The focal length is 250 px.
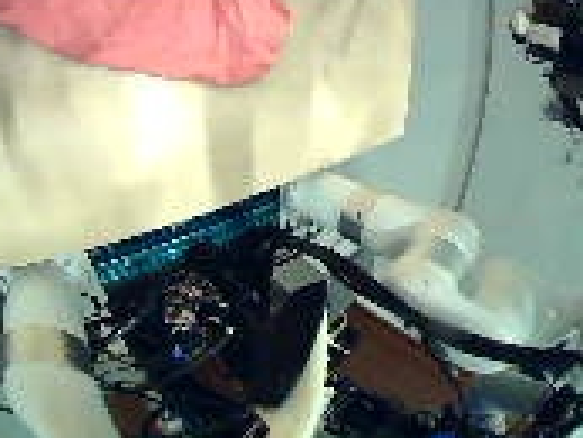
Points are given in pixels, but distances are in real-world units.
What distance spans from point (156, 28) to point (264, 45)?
4.32 inches

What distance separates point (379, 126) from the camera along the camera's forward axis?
542 millimetres

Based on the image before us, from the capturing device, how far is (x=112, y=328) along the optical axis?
0.367 m

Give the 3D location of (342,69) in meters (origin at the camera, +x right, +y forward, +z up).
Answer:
(0.091, 0.374, 0.244)

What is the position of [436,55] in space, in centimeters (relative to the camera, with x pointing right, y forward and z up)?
(61.7, 80.9, 60.6)

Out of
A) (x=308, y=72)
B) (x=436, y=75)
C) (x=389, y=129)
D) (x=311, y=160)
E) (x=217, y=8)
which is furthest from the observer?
(x=436, y=75)

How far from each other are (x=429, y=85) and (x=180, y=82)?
1057mm

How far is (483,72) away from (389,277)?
3.122 feet

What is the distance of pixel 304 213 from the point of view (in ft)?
1.602

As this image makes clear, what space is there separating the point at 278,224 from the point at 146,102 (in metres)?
0.347

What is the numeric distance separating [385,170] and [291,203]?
925mm

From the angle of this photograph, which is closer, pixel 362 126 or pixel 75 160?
pixel 75 160

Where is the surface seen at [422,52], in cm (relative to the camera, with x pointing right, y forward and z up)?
(57.4, 83.7, 64.0)

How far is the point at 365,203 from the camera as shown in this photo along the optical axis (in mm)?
396

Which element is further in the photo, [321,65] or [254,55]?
[321,65]

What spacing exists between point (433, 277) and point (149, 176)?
0.327m

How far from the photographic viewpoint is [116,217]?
250 millimetres

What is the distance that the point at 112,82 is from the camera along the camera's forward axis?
177 millimetres

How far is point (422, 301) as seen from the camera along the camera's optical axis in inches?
10.61

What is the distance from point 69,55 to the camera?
13.2cm

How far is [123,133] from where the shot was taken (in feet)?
0.687

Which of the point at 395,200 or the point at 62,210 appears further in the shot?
the point at 395,200

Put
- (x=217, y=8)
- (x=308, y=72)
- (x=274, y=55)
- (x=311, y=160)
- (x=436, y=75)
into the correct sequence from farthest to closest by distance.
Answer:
(x=436, y=75) > (x=311, y=160) > (x=308, y=72) > (x=274, y=55) > (x=217, y=8)
